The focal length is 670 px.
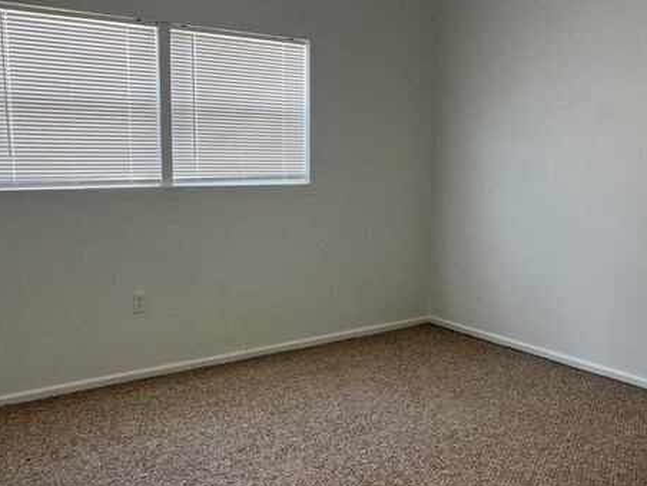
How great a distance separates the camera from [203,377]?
12.6 ft

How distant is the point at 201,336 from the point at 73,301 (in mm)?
757

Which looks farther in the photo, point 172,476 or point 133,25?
point 133,25

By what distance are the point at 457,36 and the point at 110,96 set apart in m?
2.34

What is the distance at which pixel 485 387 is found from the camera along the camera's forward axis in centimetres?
362

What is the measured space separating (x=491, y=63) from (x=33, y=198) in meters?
2.86

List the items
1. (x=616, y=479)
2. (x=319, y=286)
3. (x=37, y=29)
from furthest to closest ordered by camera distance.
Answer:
(x=319, y=286), (x=37, y=29), (x=616, y=479)

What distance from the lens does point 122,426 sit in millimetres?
3191

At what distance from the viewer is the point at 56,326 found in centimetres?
356

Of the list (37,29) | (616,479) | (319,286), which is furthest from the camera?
(319,286)

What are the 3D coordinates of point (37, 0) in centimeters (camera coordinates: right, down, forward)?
(-137, -117, 332)

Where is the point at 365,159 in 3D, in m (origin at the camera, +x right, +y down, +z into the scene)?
(0.28, -0.56, 4.49)

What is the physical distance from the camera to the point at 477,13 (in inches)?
173

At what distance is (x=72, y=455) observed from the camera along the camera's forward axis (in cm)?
291

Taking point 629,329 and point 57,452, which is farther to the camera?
point 629,329

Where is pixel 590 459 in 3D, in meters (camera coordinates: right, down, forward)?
(1.12, 0.91, 2.78)

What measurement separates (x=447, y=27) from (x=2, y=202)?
3.03 m

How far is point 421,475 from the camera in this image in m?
2.67

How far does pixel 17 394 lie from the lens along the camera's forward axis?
3.48 metres

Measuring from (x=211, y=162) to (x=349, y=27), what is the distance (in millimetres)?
1277

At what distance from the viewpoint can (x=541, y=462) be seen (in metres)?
2.76

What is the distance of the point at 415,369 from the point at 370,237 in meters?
1.03

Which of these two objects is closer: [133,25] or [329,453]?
[329,453]
